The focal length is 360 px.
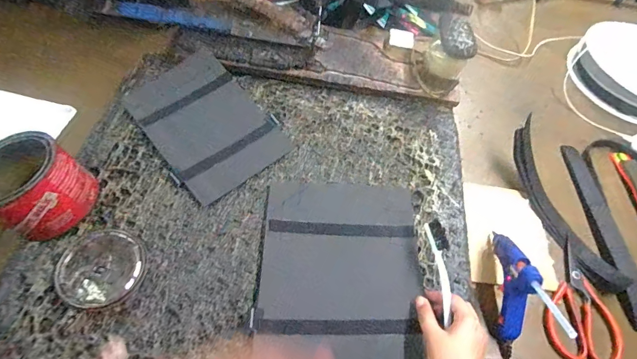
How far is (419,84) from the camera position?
2.173ft

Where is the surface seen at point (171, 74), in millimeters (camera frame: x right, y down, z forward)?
(-253, -182, 637)

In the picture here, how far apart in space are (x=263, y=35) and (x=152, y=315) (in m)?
0.47

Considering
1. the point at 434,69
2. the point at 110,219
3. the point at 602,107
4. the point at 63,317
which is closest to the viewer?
the point at 63,317

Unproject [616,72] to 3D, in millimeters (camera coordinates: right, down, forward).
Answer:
(602, -216, 697)

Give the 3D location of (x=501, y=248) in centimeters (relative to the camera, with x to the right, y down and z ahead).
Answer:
(24.8, 9.3, 48.5)

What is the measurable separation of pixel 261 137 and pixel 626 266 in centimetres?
58.0

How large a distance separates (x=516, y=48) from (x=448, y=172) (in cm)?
41.3

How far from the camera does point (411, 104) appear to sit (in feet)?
2.17

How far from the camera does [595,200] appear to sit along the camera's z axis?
0.58 metres

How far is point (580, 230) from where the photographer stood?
22.63 inches

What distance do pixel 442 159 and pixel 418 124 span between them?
3.18 inches

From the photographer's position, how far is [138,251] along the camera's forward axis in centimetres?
48.2

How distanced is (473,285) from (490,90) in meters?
0.41

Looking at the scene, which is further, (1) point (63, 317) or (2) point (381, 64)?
(2) point (381, 64)

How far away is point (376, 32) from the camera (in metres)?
0.74

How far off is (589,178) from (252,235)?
0.57 metres

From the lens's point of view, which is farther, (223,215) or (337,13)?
(337,13)

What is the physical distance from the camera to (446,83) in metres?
0.64

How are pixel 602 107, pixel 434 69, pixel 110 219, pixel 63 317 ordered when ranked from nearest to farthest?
pixel 63 317
pixel 110 219
pixel 434 69
pixel 602 107

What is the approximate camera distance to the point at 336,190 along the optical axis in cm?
55.0

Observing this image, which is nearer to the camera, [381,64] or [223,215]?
[223,215]

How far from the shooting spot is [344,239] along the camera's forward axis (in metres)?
0.51
